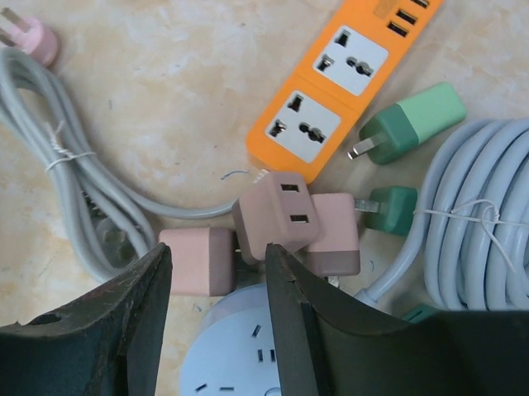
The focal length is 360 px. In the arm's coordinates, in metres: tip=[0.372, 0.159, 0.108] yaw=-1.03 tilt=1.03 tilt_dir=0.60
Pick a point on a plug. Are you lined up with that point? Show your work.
Plug: at (403, 125)
Spot straight below the gripper: (232, 251)
Offset right in the picture: about 0.095 m
Offset up in the picture: about 0.068 m
Picture right, in the arm's axes = (cos(yaw), sin(yaw)) = (cos(-1.03), sin(-1.03)) = (0.515, -0.857)
Picture up, in the arm's axes = (-sin(yaw), cos(yaw)) = (0.857, 0.515)
Move = offset right * picture right + offset up * picture up = 0.095 * (0.515, -0.857) + 0.068 * (0.857, 0.515) = (0.107, -0.046) m
Goal = tip + move = (0.372, 0.159) + (0.107, -0.046) = (0.479, 0.113) m
Length of the move = sqrt(0.107^2 + (-0.046)^2) = 0.116 m
Lined up (within 0.02 m)? 0.116 >= 0.02, so no
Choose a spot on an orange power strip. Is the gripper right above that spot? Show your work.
Orange power strip: at (308, 119)
Spot straight below the gripper: (232, 251)
Offset right in the picture: about 0.045 m
Offset up in the picture: about 0.077 m
Picture right, in the arm's axes = (cos(yaw), sin(yaw)) = (cos(-1.03), sin(-1.03)) = (0.515, -0.857)
Picture up, in the arm's axes = (-sin(yaw), cos(yaw)) = (0.857, 0.515)
Move = offset right * picture right + offset up * picture up = 0.045 * (0.515, -0.857) + 0.077 * (0.857, 0.515) = (0.089, 0.001) m
Goal = tip + move = (0.372, 0.159) + (0.089, 0.001) = (0.461, 0.160) m
Length of the move = sqrt(0.089^2 + 0.001^2) = 0.089 m
Lined up (within 0.02 m)? 0.089 >= 0.02, so no
